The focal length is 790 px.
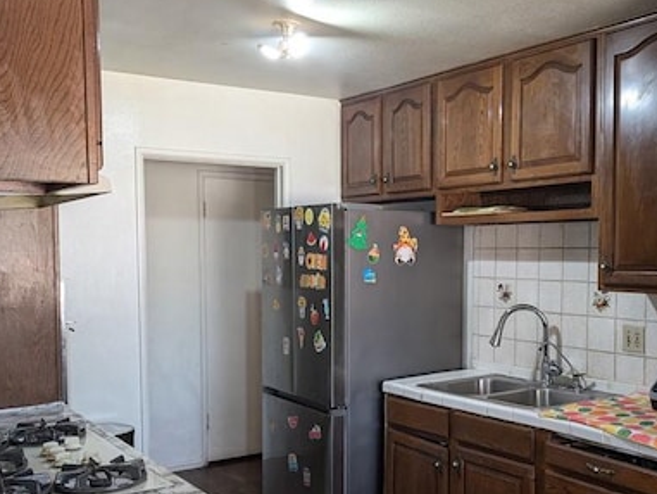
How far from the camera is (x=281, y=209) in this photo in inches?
150

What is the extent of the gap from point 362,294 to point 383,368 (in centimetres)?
36

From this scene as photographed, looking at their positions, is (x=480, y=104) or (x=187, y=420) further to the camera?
(x=187, y=420)

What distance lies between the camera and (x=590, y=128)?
2.81 m

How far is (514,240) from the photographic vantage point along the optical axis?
3.56 metres

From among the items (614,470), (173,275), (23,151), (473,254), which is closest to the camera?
(23,151)

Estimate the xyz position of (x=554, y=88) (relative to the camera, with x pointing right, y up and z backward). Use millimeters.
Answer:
(844, 586, -2963)

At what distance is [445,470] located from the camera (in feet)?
10.3

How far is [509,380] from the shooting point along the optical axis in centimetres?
352

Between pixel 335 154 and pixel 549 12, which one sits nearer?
pixel 549 12

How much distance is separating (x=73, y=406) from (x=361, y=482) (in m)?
1.34

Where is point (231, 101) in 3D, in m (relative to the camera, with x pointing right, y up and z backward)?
(-0.46, 0.70, -3.92)

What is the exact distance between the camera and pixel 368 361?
11.3ft

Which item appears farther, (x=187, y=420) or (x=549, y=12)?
(x=187, y=420)

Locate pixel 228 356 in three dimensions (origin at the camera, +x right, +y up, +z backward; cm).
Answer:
(-64, -70, -505)

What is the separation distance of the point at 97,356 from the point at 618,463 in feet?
7.64

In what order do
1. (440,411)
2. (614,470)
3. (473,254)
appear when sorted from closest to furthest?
(614,470)
(440,411)
(473,254)

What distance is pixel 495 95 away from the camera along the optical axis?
3.23m

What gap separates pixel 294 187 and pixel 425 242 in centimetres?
81

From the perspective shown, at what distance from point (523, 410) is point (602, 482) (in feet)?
1.32

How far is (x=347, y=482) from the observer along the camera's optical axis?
344 centimetres

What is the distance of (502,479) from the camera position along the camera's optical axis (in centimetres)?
285

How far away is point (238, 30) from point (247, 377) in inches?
108
